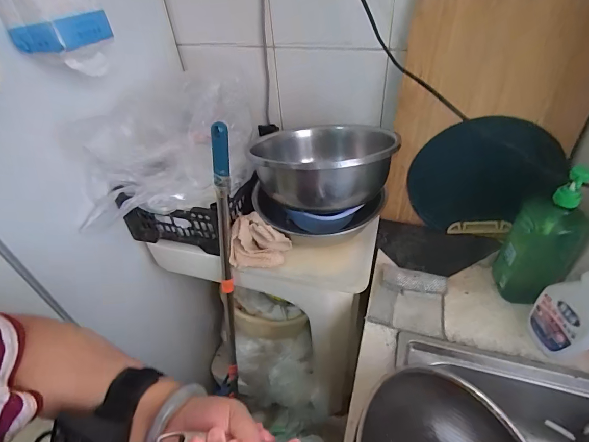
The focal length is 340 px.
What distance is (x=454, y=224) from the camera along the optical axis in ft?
2.64

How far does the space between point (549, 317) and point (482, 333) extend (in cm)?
11.0

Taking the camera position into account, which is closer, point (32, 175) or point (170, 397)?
point (170, 397)

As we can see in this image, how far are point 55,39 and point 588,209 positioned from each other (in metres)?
0.88

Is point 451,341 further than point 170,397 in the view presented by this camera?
Yes

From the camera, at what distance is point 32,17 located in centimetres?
47.5

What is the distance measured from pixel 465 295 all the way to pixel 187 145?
62.4 cm

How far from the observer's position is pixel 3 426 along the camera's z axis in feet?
1.05

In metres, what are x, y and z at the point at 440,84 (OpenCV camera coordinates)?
(0.294, -0.276, 0.686)

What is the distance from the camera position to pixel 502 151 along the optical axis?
706 mm

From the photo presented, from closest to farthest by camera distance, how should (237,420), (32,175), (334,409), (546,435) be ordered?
(237,420) → (32,175) → (546,435) → (334,409)

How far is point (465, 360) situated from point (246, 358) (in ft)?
2.19

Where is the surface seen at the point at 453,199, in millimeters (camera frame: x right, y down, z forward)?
(370, -49, 791)

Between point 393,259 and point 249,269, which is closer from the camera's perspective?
point 249,269

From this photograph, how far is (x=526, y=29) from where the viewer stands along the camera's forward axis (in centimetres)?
57.9

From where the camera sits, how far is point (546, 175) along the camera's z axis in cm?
69.3

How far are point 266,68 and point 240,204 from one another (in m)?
0.35

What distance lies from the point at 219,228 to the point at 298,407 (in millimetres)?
709

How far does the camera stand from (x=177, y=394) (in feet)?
1.15

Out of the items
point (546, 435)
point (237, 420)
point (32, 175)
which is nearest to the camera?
point (237, 420)

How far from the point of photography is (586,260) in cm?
56.9

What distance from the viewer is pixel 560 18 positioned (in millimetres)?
556

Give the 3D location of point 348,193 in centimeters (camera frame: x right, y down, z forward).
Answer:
(9.1, -4.7, 58.3)
